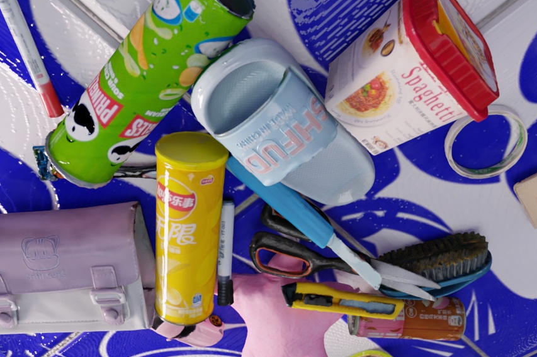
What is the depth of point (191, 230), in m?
0.587
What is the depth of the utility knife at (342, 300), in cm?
68.0
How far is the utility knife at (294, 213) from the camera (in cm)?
63.1
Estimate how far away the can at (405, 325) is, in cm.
75.7
